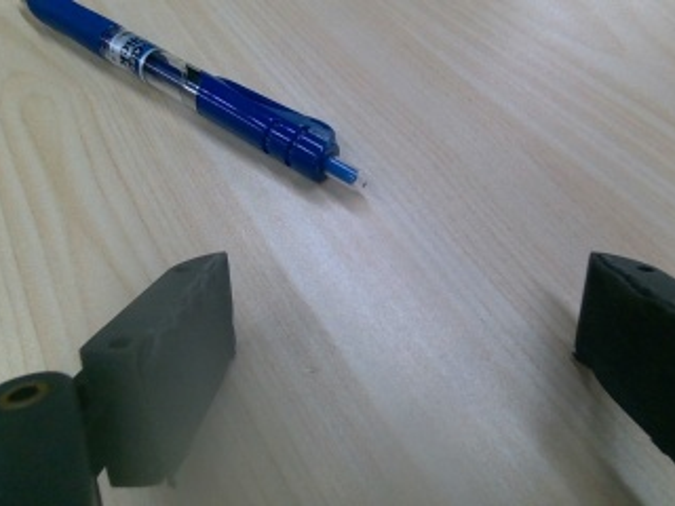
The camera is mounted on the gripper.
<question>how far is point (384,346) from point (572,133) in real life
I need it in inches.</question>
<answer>Roughly 3.4 inches.</answer>
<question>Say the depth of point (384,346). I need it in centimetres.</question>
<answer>Depth: 10.2 centimetres.</answer>
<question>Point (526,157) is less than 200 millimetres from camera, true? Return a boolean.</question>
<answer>True</answer>
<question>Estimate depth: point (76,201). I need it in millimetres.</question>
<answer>Approximately 127 millimetres.</answer>
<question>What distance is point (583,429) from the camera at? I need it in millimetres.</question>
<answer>Somewhere near 91 millimetres.</answer>
